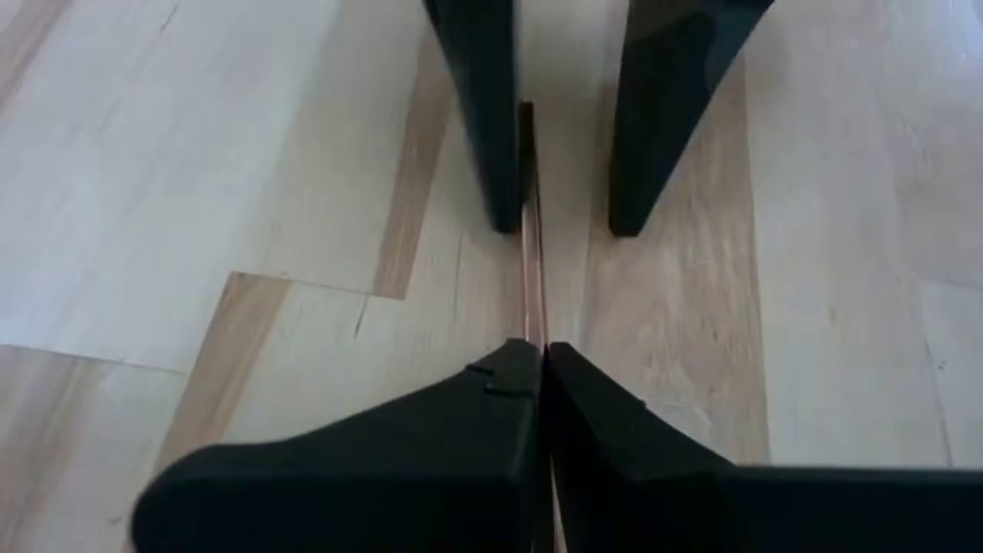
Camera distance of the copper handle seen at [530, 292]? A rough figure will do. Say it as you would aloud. eleven centimetres
